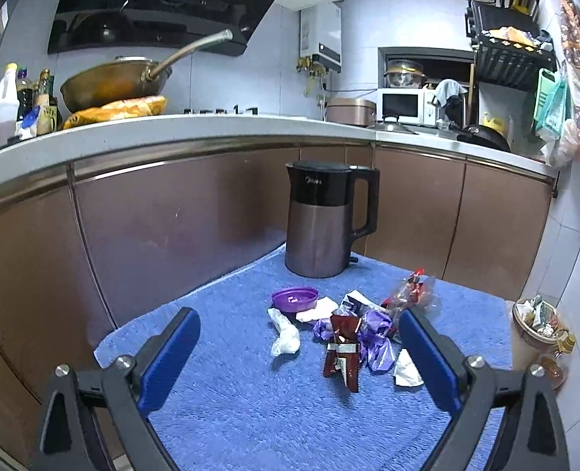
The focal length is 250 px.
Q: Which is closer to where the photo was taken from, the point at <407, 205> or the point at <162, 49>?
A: The point at <162, 49>
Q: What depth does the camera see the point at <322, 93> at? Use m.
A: 1.577 meters
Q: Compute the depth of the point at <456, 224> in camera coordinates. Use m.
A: 0.954 meters
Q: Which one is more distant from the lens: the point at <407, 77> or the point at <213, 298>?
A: The point at <407, 77>
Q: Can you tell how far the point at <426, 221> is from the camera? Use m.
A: 1.041 meters
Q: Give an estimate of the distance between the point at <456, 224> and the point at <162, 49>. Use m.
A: 1.461 meters
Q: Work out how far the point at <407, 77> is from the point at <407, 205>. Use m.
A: 0.941 meters
